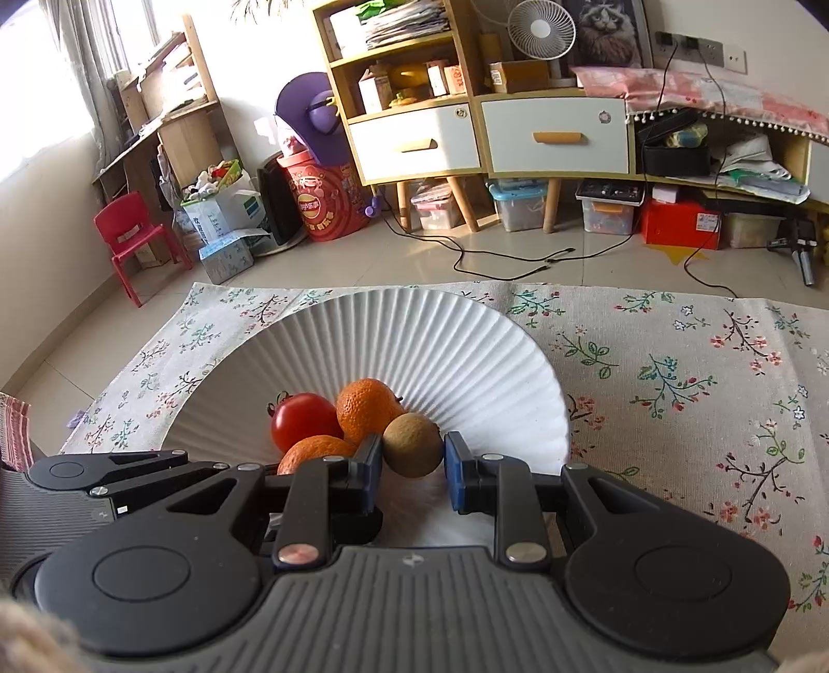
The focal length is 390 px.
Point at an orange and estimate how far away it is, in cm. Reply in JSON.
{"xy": [367, 405], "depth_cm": 18.0}
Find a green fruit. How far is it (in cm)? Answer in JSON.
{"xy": [413, 444], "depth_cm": 13.4}
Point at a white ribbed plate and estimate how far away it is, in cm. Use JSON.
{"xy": [461, 365], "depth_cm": 19.8}
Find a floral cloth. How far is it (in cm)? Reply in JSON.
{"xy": [698, 398], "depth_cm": 16.9}
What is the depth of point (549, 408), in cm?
14.9
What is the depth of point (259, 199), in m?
1.47
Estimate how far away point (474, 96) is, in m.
0.81
